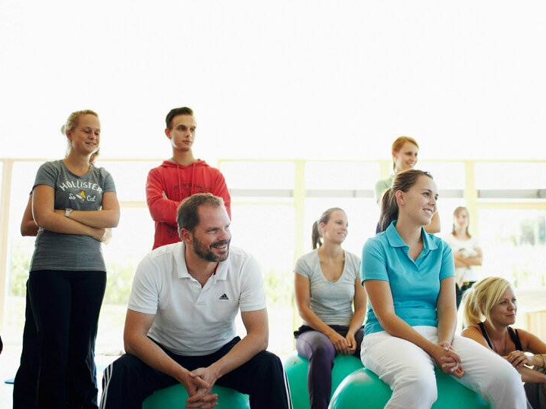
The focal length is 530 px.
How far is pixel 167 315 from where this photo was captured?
2.08m

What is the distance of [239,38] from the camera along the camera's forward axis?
4.44 m

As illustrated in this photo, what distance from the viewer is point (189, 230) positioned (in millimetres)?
2088

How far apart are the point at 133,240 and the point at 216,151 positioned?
179 centimetres

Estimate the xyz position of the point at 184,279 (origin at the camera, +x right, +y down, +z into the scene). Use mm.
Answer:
(-342, 293, 2091)

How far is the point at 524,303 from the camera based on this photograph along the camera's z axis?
640cm

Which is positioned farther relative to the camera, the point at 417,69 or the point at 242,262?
the point at 417,69

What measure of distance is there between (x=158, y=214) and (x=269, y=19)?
2.09 meters

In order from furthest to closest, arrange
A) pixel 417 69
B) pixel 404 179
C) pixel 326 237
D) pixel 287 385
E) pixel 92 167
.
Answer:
pixel 417 69 > pixel 326 237 > pixel 92 167 > pixel 404 179 > pixel 287 385

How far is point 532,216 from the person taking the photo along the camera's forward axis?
24.3 feet

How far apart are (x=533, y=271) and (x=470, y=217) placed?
3.75 ft

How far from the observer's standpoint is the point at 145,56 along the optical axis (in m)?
4.87

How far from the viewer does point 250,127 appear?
672 centimetres

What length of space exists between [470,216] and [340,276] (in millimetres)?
4759

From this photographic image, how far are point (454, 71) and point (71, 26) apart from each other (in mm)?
3348

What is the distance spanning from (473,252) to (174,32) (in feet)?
10.4

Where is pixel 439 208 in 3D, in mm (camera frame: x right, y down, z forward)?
(2328, 58, 7363)

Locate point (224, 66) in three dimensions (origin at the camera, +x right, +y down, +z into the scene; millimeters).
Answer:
(-452, -1306, 5066)

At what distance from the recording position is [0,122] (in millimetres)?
6704

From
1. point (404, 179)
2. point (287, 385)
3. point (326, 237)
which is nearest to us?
point (287, 385)

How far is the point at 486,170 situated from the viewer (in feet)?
24.9

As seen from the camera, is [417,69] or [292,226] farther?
[292,226]

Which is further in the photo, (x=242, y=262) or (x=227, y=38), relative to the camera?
(x=227, y=38)
